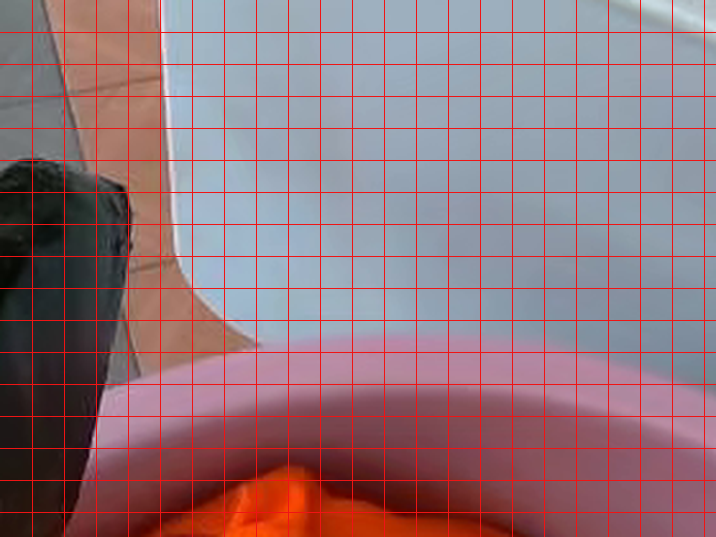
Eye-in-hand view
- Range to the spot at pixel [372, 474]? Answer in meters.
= 0.23
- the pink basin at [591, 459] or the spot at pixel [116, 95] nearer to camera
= pink basin at [591, 459]
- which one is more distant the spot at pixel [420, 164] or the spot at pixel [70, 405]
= spot at pixel [420, 164]
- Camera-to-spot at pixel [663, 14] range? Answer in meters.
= 0.21
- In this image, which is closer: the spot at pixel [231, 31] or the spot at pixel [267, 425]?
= spot at pixel [267, 425]
